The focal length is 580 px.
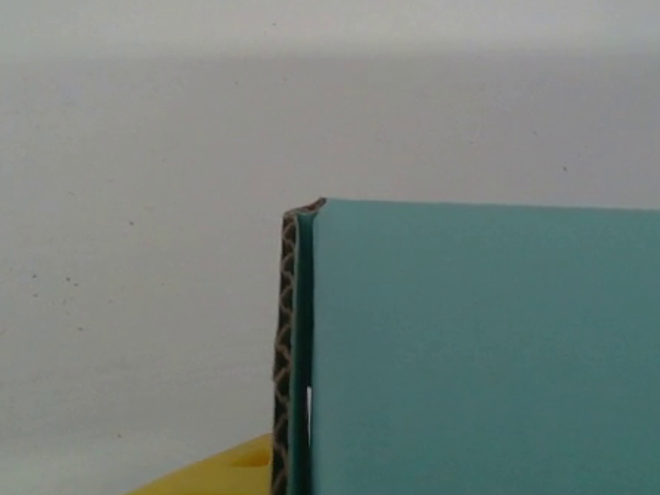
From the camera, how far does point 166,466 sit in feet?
0.549

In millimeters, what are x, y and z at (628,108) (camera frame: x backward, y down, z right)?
(-281, -66, 141)

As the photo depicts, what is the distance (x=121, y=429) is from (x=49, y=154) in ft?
0.306

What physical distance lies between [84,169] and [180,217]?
0.118 ft

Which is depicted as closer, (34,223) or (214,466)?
(214,466)

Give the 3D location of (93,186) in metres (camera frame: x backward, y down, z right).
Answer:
(-0.189, -0.020, -0.079)

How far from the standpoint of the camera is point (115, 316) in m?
0.177

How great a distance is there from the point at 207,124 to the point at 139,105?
0.025 meters

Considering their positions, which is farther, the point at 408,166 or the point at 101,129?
the point at 408,166

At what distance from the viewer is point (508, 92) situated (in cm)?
26.1

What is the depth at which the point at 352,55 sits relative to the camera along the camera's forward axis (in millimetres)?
241

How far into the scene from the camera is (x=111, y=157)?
0.194 meters

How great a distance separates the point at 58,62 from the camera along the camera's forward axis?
20.0 cm

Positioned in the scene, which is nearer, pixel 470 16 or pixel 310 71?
pixel 310 71

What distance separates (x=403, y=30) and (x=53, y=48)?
14.4cm

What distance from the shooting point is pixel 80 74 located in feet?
0.659

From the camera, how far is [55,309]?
172 mm
